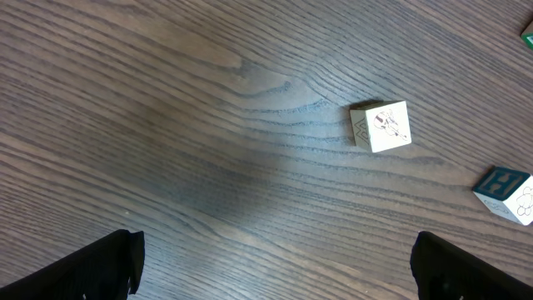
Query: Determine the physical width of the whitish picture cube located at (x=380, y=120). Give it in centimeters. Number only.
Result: 3.8
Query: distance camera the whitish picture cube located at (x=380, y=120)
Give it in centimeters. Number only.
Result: 18.8
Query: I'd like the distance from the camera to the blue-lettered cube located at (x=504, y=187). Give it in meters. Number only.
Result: 0.216
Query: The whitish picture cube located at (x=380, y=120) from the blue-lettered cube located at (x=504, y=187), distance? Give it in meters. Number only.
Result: 0.127
